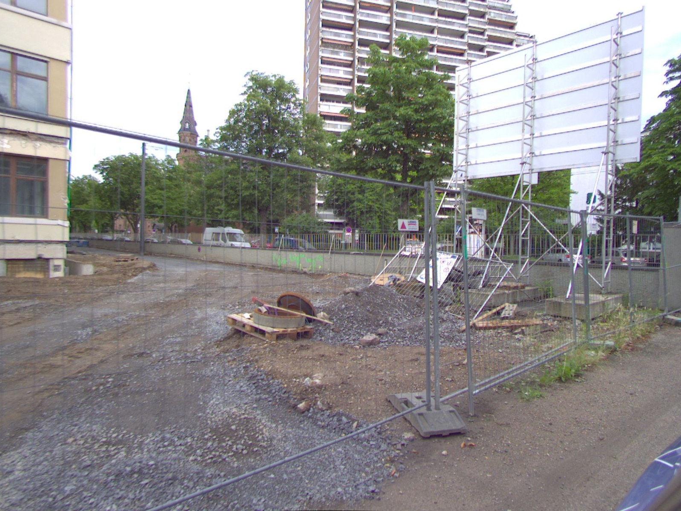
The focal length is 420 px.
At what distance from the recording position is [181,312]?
852 cm

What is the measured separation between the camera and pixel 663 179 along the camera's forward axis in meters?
25.6

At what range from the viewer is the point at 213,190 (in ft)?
91.8

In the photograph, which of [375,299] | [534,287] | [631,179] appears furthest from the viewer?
[631,179]

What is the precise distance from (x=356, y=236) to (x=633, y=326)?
50.6m

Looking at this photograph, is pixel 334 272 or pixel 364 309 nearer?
pixel 364 309

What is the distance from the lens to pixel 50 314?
8044 millimetres

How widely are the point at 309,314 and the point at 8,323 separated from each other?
518cm

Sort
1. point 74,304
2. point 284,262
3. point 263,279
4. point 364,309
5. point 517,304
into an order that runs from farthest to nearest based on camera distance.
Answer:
1. point 284,262
2. point 263,279
3. point 517,304
4. point 74,304
5. point 364,309

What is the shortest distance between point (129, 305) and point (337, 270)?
33.2 ft

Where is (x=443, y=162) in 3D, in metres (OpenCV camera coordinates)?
(4.68, -4.09, 19.40)

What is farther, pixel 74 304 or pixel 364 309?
pixel 74 304

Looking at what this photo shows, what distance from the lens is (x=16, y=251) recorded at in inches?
687

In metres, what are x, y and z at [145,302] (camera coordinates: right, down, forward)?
(-4.61, 1.07, 9.89)

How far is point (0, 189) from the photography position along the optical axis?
56.5 feet

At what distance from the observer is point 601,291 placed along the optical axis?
10036mm

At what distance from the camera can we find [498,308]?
30.4 feet

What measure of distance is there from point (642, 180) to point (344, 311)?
103 feet

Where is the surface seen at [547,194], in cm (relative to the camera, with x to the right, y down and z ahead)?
(1499, -425, 3104)

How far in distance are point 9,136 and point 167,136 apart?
20.5 m

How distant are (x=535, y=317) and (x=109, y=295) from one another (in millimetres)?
10009

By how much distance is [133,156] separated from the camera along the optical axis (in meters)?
50.6

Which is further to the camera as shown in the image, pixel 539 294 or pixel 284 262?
pixel 284 262
